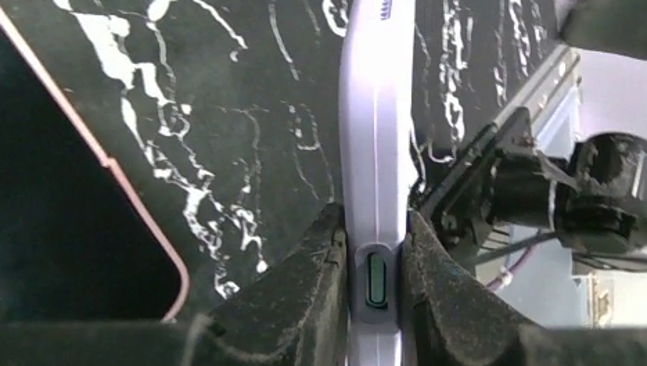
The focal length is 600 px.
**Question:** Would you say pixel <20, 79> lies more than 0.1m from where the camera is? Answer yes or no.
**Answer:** yes

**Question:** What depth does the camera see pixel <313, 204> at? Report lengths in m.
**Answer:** Around 0.328m.

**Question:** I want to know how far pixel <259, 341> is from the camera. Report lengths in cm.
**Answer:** Roughly 7.3cm.

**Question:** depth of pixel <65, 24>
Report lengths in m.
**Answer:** Pixel <65, 24> sits about 0.209m away.

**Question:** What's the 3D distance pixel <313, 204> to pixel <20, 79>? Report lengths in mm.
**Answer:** Around 170mm, point to point.

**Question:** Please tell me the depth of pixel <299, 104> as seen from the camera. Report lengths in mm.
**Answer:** I'd estimate 309mm.

